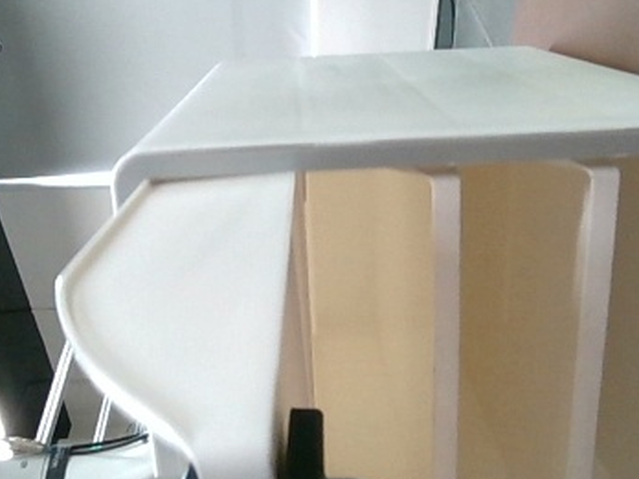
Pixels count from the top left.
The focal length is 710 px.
Point (x=399, y=129) has a depth from the camera of 12 inches.
Of point (x=632, y=402) and point (x=404, y=142), the shallower in depth is point (x=404, y=142).
Taking point (x=507, y=118) as the reference, point (x=248, y=103) is farther away by 3 inches.
From where the picture was taken, point (x=272, y=211) is about 10 inches away.
Point (x=581, y=362) has a depth from the camera of 13 inches.
